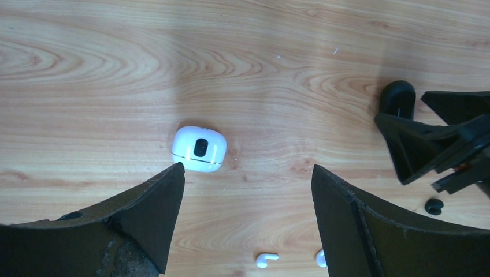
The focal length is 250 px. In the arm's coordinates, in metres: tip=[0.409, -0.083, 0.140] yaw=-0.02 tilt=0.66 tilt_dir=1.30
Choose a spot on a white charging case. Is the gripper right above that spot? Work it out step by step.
White charging case: pixel (201, 158)
Where the gripper would land: (225, 127)
Offset right in the image ≈ -0.026 m
Offset up in the image ≈ -0.027 m
Image right, in the arm's axes = (cos(yaw), sin(yaw)) = (cos(-0.02), sin(-0.02)) = (1.000, -0.020)
Image up, in the arm's axes = (-sin(yaw), cos(yaw)) = (0.020, 1.000)
Move = offset right × image right + offset up × image up = -0.026 × (1.000, -0.020) + (-0.027) × (0.020, 1.000) = (-0.027, -0.026) m
New position = tip + move = (0.409, -0.083) + (-0.027, -0.026) = (0.382, -0.109) m
Length of the move = √((-0.027)² + (-0.026)²) = 0.037 m
Lined up (within 0.02 m)? 0.037 ≥ 0.02, so no
